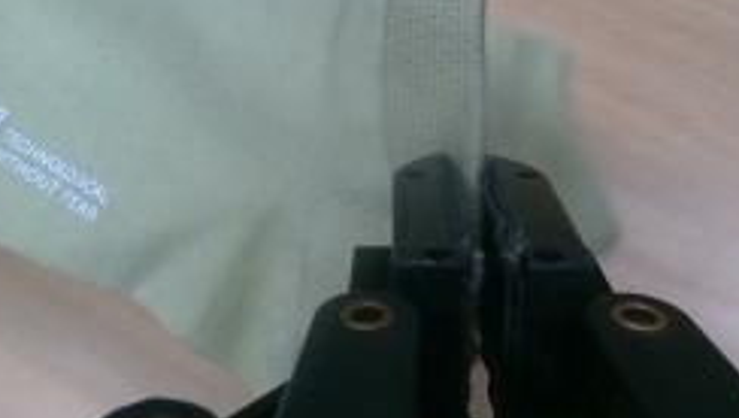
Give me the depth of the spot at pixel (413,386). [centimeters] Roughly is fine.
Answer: About 6 centimeters
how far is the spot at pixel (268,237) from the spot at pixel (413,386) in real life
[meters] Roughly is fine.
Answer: About 0.06 meters
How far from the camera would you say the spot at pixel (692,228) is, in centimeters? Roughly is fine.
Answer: About 18 centimeters
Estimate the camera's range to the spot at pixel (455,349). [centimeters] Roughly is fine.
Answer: About 8 centimeters
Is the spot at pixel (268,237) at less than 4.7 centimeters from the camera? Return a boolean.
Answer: False
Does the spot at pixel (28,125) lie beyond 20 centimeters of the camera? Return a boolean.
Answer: False
